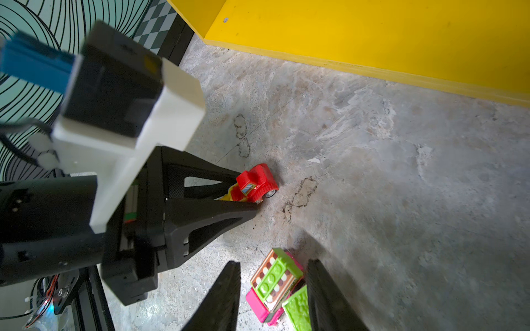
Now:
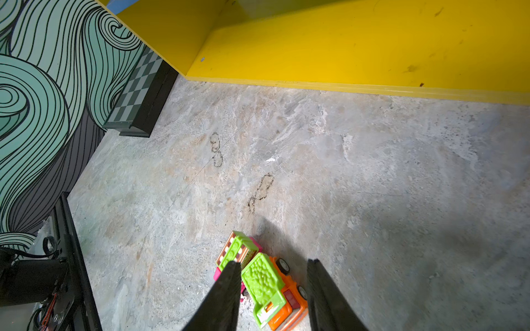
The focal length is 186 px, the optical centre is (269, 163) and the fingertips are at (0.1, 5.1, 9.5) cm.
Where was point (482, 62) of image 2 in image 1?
out of view
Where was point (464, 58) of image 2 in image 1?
out of view
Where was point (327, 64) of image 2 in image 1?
[403, 48]
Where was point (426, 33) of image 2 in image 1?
out of view
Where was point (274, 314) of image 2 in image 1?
out of view
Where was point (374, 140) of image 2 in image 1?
[465, 159]
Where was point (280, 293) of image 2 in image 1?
out of view
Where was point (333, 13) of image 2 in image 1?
out of view
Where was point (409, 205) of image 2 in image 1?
[513, 255]
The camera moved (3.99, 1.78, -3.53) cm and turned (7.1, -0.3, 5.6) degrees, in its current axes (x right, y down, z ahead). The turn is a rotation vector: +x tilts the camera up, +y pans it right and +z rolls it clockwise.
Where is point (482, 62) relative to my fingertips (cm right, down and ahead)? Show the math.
Same point in image 1: out of view, so can't triangulate
Estimated depth: about 12.5 cm
Right of the camera: about 14.4 cm
Down from the camera: about -6.4 cm
From the fingertips = (right, down, depth) - fingertips = (14.4, -6.4, 12.5) - (0.1, 5.1, 9.5) = (14.3, -11.5, 3.0) cm
Between the fingers? no
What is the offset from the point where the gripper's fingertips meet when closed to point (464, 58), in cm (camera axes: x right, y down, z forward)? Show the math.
Same point in image 1: out of view, so can't triangulate
Estimated depth: about 13.1 cm
Right of the camera: about 13.8 cm
Down from the camera: about -6.9 cm
From the fingertips = (right, down, depth) - fingertips = (13.8, -6.9, 13.1) - (0.1, 5.1, 9.5) = (13.7, -12.0, 3.6) cm
Between the fingers? no
